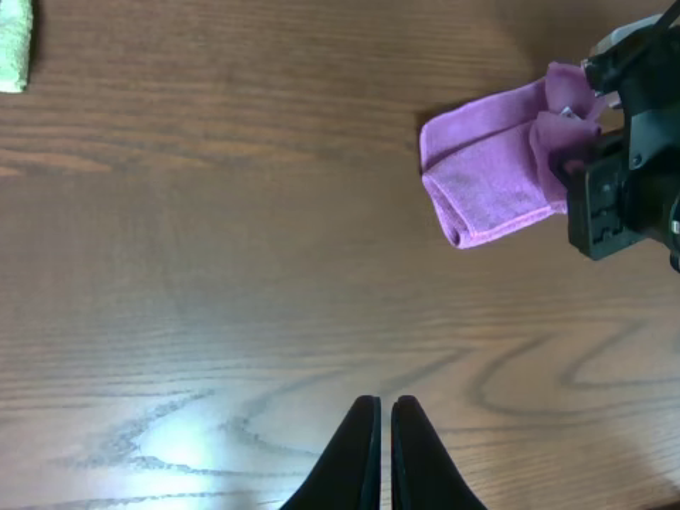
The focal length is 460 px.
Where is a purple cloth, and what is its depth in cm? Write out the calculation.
Location: (490, 142)
Endpoints: (431, 197), (596, 121)
Size in the image = sqrt((596 - 431)^2 + (197 - 121)^2) = 182 px
True size: about 14.4 cm
Depth = focal length * true size / size in the image = 460 * 14.4 / 182 = 36.4 cm
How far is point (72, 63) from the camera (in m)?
0.350
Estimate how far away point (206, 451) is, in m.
0.367
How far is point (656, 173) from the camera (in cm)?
25.3
